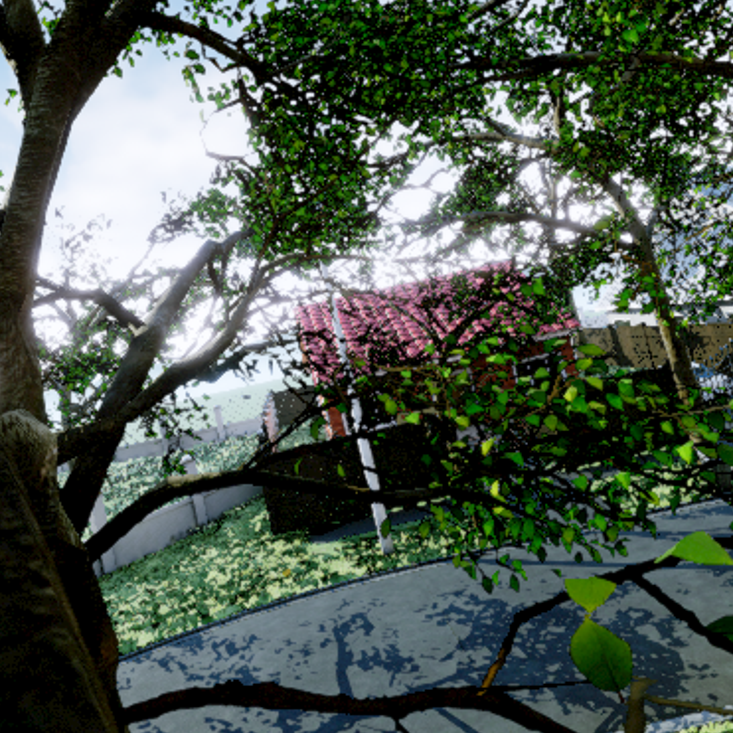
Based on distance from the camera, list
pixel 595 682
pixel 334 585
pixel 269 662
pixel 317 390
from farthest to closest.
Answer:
1. pixel 334 585
2. pixel 269 662
3. pixel 317 390
4. pixel 595 682

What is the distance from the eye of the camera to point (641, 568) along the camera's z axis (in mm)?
1284

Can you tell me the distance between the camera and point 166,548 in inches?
825

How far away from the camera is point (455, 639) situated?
12.4 metres

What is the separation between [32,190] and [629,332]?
3602 cm

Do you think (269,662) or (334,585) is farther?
(334,585)

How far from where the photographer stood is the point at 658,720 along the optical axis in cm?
961

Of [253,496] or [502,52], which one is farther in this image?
[253,496]

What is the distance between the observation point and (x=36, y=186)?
407cm

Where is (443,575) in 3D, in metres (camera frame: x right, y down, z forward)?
(1.55, 4.56, 15.24)

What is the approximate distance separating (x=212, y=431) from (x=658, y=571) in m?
32.5

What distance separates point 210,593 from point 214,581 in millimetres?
957

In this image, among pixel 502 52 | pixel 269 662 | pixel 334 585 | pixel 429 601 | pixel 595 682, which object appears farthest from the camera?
pixel 502 52

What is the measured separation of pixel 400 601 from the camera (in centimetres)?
1432

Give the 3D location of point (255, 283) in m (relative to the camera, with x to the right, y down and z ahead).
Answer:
(-0.99, -0.73, 5.34)

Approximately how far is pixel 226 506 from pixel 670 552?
23.4 metres

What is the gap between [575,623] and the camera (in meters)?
12.3

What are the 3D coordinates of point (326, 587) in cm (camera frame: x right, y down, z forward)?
(-108, 509, 1565)

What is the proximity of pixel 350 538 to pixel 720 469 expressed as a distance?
9.40m

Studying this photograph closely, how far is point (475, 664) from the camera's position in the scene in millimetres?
11515

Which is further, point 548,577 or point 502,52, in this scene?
point 502,52

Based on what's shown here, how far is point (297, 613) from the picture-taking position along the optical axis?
1461 centimetres

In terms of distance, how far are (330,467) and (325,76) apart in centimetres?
1457
